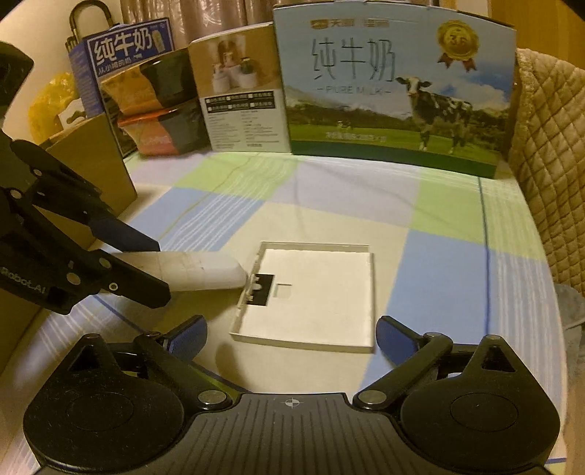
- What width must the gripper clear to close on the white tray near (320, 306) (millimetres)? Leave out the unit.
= 92
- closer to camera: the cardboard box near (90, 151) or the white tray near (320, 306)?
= white tray
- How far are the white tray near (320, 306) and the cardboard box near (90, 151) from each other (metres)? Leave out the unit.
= 0.301
